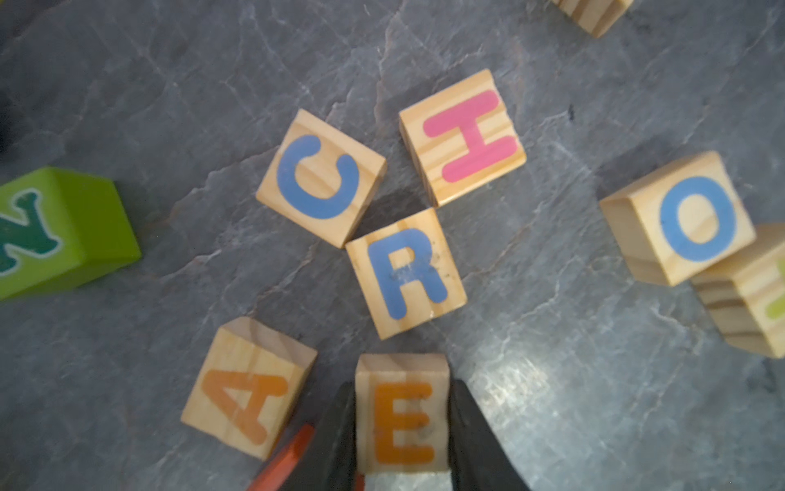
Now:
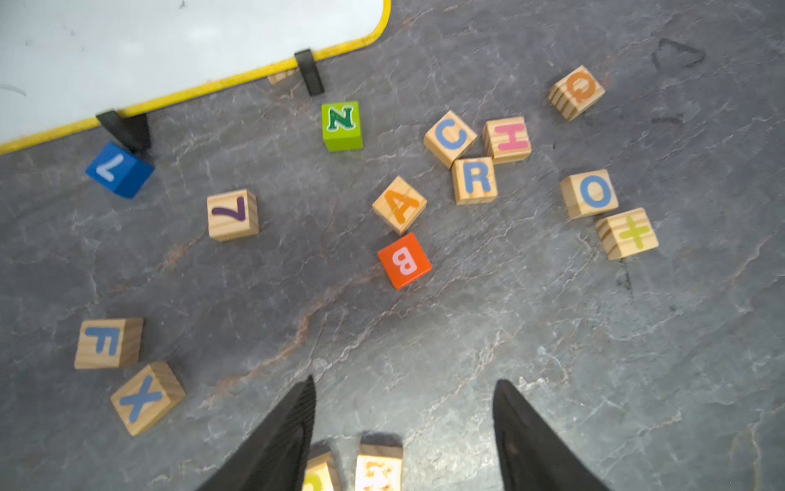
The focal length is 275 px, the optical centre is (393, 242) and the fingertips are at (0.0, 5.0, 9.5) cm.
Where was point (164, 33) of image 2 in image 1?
out of view
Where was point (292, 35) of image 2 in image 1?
out of view
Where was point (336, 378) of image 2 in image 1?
out of view
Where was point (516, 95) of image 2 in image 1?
[460, 8]
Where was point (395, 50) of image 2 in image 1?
out of view
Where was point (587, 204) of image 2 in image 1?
[681, 256]
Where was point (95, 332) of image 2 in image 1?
out of view
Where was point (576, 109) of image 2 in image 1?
[617, 4]
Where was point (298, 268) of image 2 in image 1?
out of view
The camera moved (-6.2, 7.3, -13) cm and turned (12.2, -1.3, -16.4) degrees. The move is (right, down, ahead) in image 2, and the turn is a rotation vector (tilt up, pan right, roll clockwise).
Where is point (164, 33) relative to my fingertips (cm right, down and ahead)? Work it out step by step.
Match in image 1: out of view, so can't triangulate
Depth: about 19.5 cm
Right of the camera: about -16.3 cm
Down from the camera: about -13.9 cm
Offset = (right, down, depth) - fingertips = (-16.3, -13.9, 19.5) - (0.0, 5.0, 9.5) = (-16.3, -18.9, 10.0) cm
Is that point where the fingertips would close? no
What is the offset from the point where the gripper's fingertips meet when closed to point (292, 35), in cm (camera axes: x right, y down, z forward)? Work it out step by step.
Match in image 1: out of view, so can't triangulate
Depth: about 21.1 cm
Right of the camera: about -7.7 cm
Down from the camera: about -14.8 cm
Offset = (right, down, depth) - fingertips = (-7.7, -14.8, 21.1) - (0.0, 5.0, 9.5) = (-7.7, -19.8, 11.6) cm
Is that point where the fingertips would close? no
